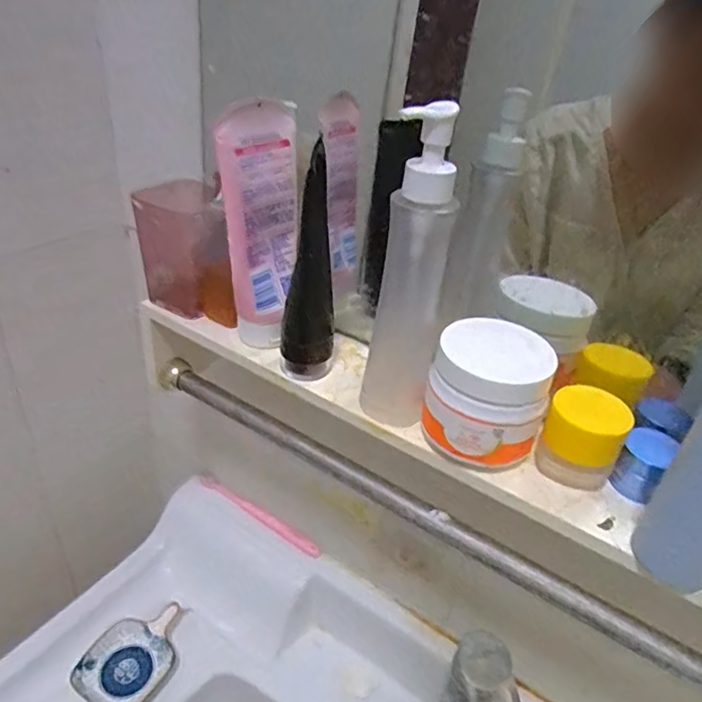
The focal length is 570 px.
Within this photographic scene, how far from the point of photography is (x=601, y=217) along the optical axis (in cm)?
80.2

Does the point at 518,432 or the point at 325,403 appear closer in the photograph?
the point at 518,432

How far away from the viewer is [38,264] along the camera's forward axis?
545 mm

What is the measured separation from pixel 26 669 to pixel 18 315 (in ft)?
1.157

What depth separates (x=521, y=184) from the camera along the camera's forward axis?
2.668 ft

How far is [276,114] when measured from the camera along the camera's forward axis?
0.384 meters

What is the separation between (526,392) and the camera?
32.2 cm

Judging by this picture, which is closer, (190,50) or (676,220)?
(190,50)

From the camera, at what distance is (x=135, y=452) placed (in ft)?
2.326

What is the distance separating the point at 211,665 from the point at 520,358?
0.500 meters

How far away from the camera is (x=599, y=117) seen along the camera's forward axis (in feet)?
2.642

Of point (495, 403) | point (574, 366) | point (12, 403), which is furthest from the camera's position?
point (12, 403)

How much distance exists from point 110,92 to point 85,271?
18.4cm

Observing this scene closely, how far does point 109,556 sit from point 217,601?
0.542 feet

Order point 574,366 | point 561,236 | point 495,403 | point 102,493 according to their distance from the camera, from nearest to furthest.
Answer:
1. point 495,403
2. point 574,366
3. point 102,493
4. point 561,236

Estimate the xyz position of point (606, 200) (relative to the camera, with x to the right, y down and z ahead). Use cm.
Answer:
(35.6, -21.0, 79.7)

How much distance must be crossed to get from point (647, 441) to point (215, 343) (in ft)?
1.033

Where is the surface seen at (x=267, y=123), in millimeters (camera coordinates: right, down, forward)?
(-56, -151, 380)

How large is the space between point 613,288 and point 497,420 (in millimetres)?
566

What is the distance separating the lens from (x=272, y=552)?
0.672 metres

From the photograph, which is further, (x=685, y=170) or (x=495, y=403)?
(x=685, y=170)

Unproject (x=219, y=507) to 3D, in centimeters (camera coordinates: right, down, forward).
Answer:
(-16.0, 19.1, 69.6)

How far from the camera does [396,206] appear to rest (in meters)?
0.323
